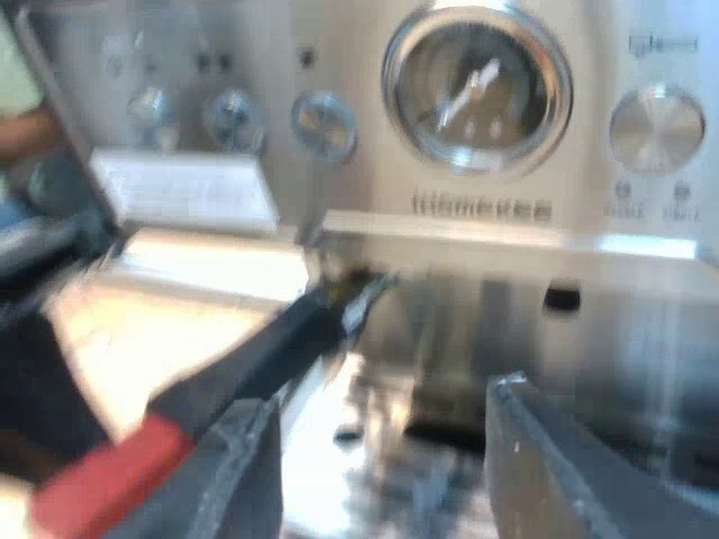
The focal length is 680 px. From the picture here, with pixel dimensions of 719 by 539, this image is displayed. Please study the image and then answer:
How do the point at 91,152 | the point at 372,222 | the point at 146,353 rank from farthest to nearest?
1. the point at 146,353
2. the point at 91,152
3. the point at 372,222

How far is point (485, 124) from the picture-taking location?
172 mm

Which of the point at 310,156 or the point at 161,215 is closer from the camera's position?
the point at 310,156

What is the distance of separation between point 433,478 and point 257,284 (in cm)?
27.1

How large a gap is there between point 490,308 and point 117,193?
7.54 inches

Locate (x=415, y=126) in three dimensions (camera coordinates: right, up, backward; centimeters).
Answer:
(1.2, 4.1, -18.0)

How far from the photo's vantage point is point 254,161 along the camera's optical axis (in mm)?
211

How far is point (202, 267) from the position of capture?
605 mm

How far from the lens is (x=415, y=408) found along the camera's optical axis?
387 mm

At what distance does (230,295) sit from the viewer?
0.577 m

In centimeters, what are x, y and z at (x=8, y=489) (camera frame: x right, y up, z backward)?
(-11.8, -6.8, -22.5)

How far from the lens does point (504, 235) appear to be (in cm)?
18.9

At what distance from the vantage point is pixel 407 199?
7.70 inches

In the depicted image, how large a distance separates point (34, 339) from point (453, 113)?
0.490 ft

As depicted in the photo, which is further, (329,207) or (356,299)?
(356,299)

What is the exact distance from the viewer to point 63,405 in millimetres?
219

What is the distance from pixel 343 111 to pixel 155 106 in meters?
0.066

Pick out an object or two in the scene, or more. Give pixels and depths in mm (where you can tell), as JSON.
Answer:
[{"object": "coffee machine", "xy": [584, 281], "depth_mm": 187}, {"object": "handle", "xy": [253, 359]}]
